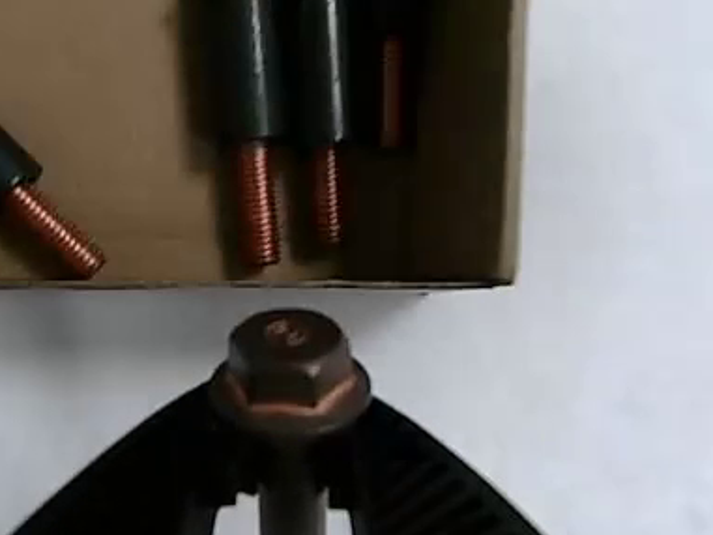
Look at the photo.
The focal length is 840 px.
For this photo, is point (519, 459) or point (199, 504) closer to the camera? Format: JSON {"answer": "point (199, 504)"}
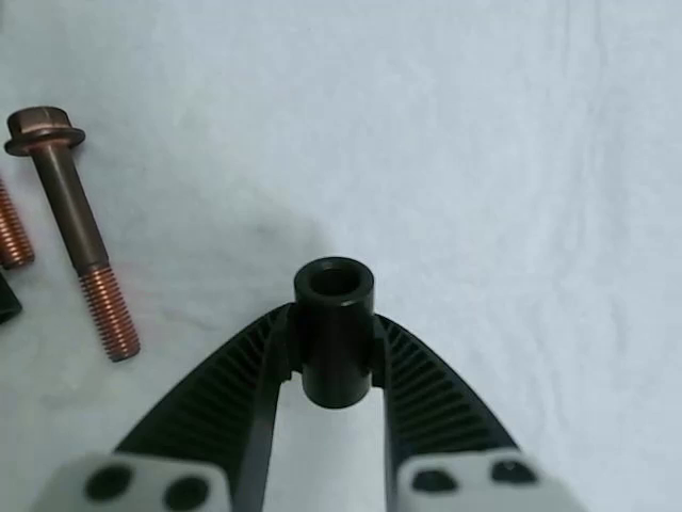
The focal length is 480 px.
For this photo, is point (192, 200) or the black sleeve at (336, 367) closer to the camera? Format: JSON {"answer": "black sleeve at (336, 367)"}
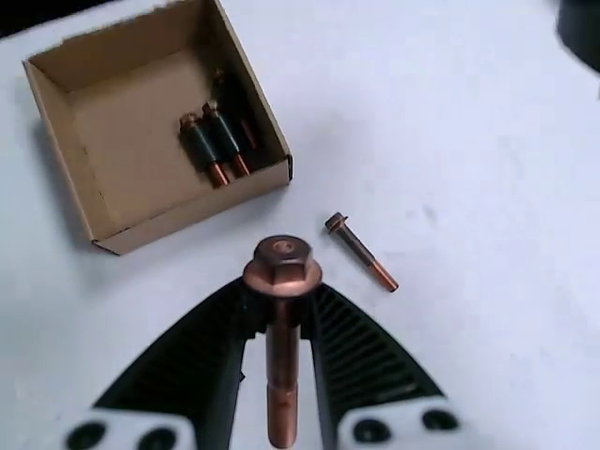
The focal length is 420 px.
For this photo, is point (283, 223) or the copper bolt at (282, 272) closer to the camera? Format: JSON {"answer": "copper bolt at (282, 272)"}
